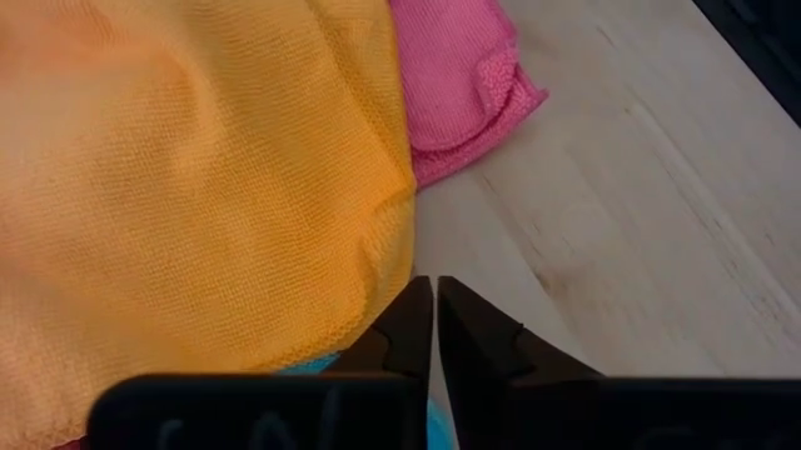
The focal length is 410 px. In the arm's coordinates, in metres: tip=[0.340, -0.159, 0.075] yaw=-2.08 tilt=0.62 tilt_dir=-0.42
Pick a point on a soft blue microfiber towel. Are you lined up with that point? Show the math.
Soft blue microfiber towel: at (441, 426)
Going straight down, the gripper lands at: (438, 314)
Gap right in the image: about 0.000 m
Gap up in the image: about -0.046 m
Image right, in the arm's axes = (cos(yaw), sin(yaw)) = (cos(-2.08), sin(-2.08)) = (-0.487, -0.873)
Image up, in the arm's axes = (-sin(yaw), cos(yaw)) = (0.873, -0.487)
Move = gap right * image right + gap up * image up = 0.000 * (-0.487, -0.873) + (-0.046) * (0.873, -0.487) = (-0.040, 0.022) m
Target = tip + move = (0.340, -0.159) + (-0.040, 0.022) = (0.300, -0.137) m
Length of the move = sqrt((-0.040)^2 + 0.022^2) = 0.046 m
Lined up (within 0.02 m)? 0.046 >= 0.02, so no
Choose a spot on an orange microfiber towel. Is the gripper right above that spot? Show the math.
Orange microfiber towel: at (207, 179)
Going straight down, the gripper lands at: (438, 314)
Gap right in the image: about -0.076 m
Gap up in the image: about 0.041 m
Image right, in the arm's axes = (cos(yaw), sin(yaw)) = (cos(-2.08), sin(-2.08)) = (-0.487, -0.873)
Image up, in the arm's axes = (-sin(yaw), cos(yaw)) = (0.873, -0.487)
Move = gap right * image right + gap up * image up = -0.076 * (-0.487, -0.873) + 0.041 * (0.873, -0.487) = (0.073, 0.046) m
Target = tip + move = (0.340, -0.159) + (0.073, 0.046) = (0.413, -0.113) m
Length of the move = sqrt(0.073^2 + 0.046^2) = 0.086 m
Lined up (within 0.02 m)? 0.086 >= 0.02, so no
